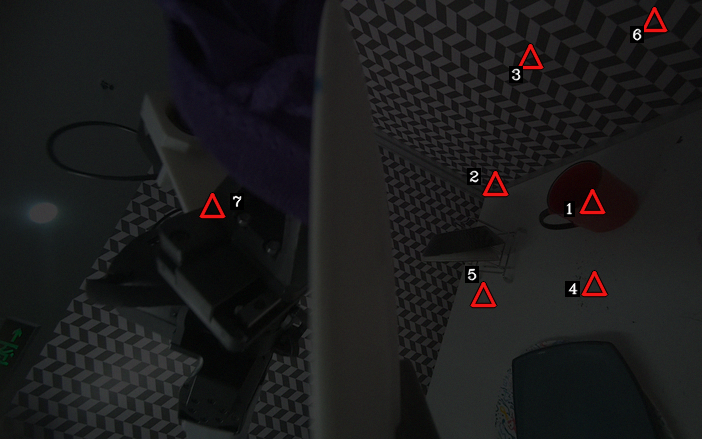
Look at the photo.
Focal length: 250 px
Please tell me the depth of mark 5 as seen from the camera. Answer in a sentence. Mark 5 is at a depth of 23.6 in.
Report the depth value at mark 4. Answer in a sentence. Mark 4 lies at roughly 15.1 in from the camera.
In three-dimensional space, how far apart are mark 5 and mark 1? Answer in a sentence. The 3D distance between mark 5 and mark 1 comes to 12.1 in.
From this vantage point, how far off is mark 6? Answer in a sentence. Mark 6 lies at roughly 12.1 in from the camera.
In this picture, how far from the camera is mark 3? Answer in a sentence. Looking through the camera, mark 3 is about 16.1 in away.
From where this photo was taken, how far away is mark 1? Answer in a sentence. From where the picture was taken, mark 1 is about 14.3 in away.
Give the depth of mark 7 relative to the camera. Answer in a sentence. The camera sees mark 7 at a depth of 5.2 in.
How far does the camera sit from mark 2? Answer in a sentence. In camera coordinates, mark 2 has a depth of 29.5 in.
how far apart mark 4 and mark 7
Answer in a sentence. The vector from mark 4 to mark 7 has a length of 20.4 in.
